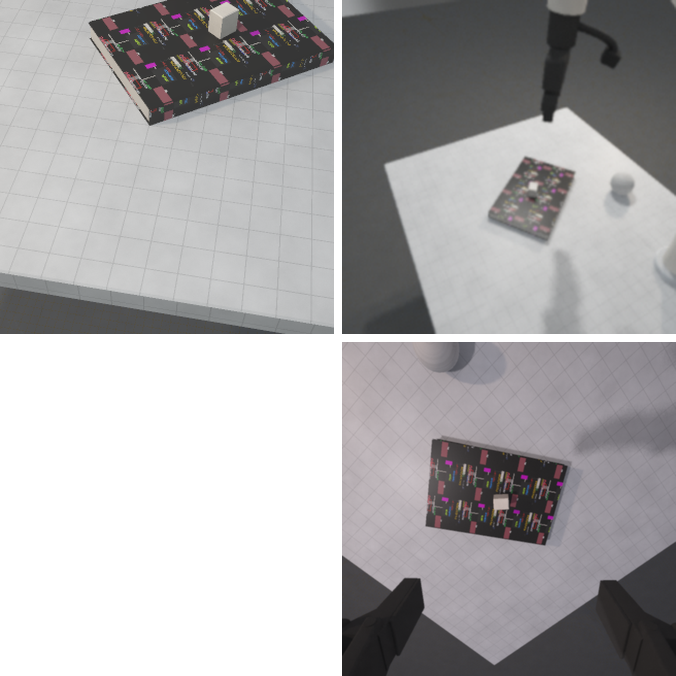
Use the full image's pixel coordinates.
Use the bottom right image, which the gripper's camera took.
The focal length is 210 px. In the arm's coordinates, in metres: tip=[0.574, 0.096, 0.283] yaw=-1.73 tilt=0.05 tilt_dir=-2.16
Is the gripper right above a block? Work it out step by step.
Block: pixel (500, 502)
Where the gripper would land: (504, 485)
Gap right in the image ≈ -0.007 m
Gap up in the image ≈ -0.022 m
Image right, in the arm's axes = (cos(yaw), sin(yaw)) = (cos(-1.73), sin(-1.73)) = (-0.159, -0.987)
Image up, in the arm's axes = (-sin(yaw), cos(yaw)) = (0.987, -0.159)
Move = gap right * image right + gap up * image up = -0.007 * (-0.159, -0.987) + (-0.022) * (0.987, -0.159) = (-0.021, 0.010) m
Goal = tip + move = (0.574, 0.096) + (-0.021, 0.010) = (0.553, 0.106) m
Length of the move = sqrt((-0.021)^2 + 0.010^2) = 0.023 m
Lined up (within 0.02 m)? 0.023 >= 0.02, so no
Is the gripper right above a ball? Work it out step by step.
Ball: pixel (437, 354)
Where the gripper would land: (504, 485)
Gap right in the image ≈ -0.093 m
Gap up in the image ≈ 0.197 m
Image right, in the arm's axes = (cos(yaw), sin(yaw)) = (cos(-1.73), sin(-1.73)) = (-0.159, -0.987)
Image up, in the arm's axes = (-sin(yaw), cos(yaw)) = (0.987, -0.159)
Move = gap right * image right + gap up * image up = -0.093 * (-0.159, -0.987) + 0.197 * (0.987, -0.159) = (0.209, 0.060) m
Goal = tip + move = (0.574, 0.096) + (0.209, 0.060) = (0.783, 0.156) m
Length of the move = sqrt(0.209^2 + 0.060^2) = 0.217 m
Lined up (within 0.02 m)? 0.217 >= 0.02, so no
